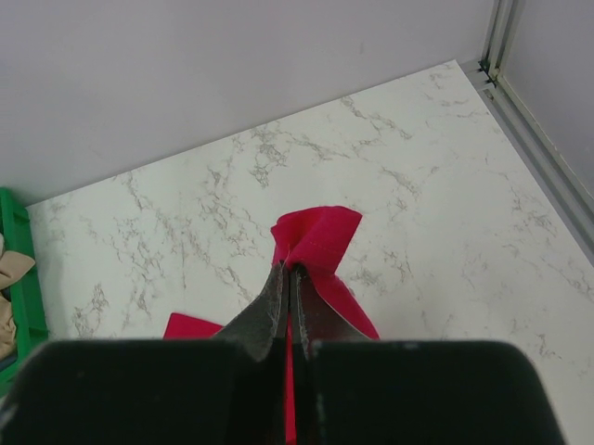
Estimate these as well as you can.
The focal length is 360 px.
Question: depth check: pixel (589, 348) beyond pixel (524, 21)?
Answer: no

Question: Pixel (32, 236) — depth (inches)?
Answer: 26.5

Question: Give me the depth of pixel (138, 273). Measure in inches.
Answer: 22.6

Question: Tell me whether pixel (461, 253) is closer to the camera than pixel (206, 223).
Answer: yes

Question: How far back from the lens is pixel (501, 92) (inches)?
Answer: 23.4

